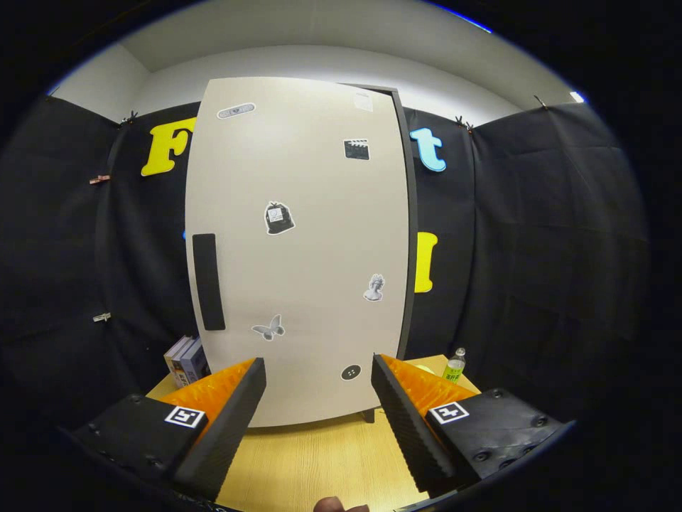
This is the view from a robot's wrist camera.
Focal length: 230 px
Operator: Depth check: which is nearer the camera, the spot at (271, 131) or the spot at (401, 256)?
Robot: the spot at (271, 131)
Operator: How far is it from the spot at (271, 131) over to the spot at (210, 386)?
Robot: 37.3cm
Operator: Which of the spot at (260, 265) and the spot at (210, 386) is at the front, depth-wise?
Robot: the spot at (210, 386)
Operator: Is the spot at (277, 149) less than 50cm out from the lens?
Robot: yep
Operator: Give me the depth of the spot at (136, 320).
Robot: 66.2cm
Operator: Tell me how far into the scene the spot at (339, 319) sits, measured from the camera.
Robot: 37.9cm
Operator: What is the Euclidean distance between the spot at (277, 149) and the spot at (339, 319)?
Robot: 33.0cm
